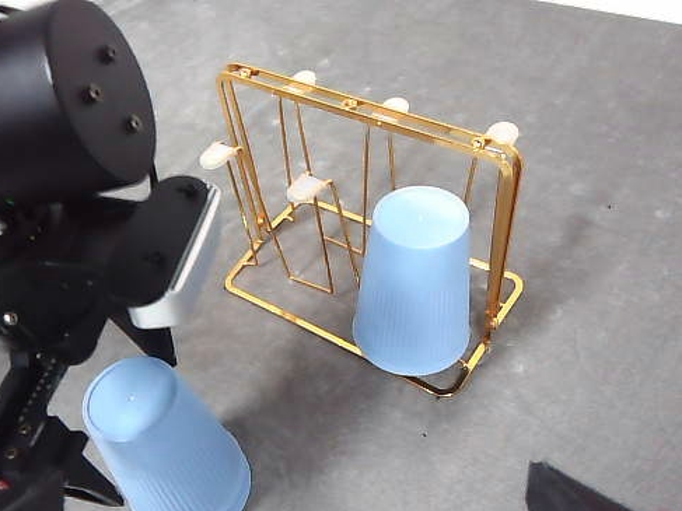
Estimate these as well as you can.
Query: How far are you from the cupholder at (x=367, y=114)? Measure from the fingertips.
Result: I'd put it at 32.5 cm.
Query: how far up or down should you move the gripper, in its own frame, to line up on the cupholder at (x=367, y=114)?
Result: You'd move 5.7 cm up.
